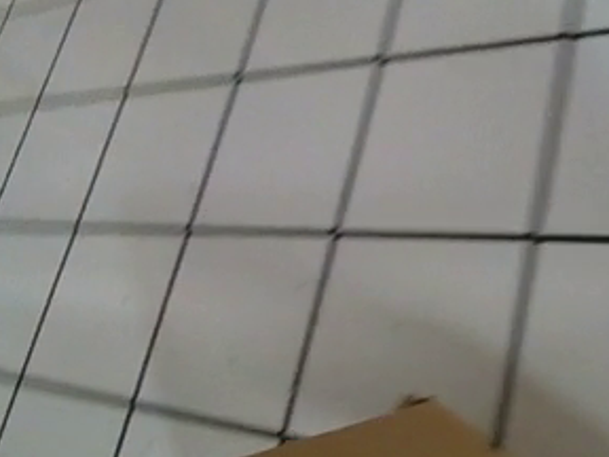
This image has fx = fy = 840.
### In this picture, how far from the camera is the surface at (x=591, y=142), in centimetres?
35.4 cm

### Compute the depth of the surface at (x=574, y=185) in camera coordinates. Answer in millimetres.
351 mm

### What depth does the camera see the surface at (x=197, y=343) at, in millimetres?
430 mm

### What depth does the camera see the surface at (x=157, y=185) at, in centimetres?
50.1 cm

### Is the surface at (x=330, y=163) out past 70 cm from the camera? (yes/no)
no

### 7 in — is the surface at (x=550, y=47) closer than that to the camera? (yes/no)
no

